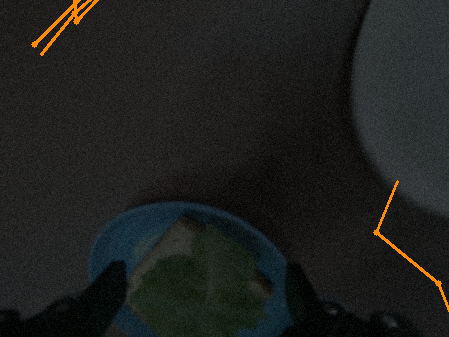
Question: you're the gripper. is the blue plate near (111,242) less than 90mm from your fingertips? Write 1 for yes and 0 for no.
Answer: 0

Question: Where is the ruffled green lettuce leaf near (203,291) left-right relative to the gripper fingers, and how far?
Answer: Left: 7mm.

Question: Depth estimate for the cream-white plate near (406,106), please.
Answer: 172mm.

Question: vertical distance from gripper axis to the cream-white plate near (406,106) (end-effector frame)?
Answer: Up: 99mm.

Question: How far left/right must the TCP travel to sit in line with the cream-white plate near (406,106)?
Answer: Right: 126mm.

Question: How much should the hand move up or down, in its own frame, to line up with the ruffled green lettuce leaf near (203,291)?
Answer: Down: 48mm.

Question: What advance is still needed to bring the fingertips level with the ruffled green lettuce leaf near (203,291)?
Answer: 55mm.

